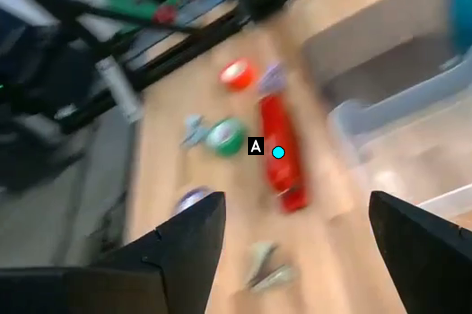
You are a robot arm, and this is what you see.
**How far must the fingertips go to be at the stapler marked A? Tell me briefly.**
9.9 inches, roughly.

